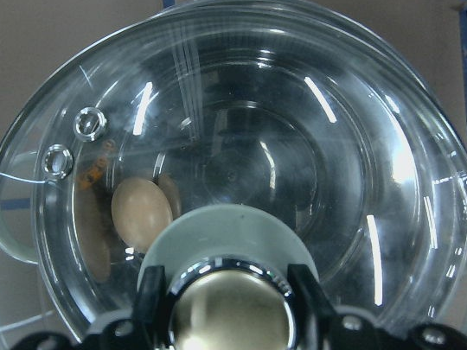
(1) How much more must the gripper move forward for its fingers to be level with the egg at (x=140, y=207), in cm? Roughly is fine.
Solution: 9 centimeters
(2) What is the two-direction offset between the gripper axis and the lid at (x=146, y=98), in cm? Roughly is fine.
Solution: 4 centimeters left, then 7 centimeters up
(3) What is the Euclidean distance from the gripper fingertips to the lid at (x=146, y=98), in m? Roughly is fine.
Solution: 0.12 meters
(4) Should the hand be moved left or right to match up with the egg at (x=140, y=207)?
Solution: left
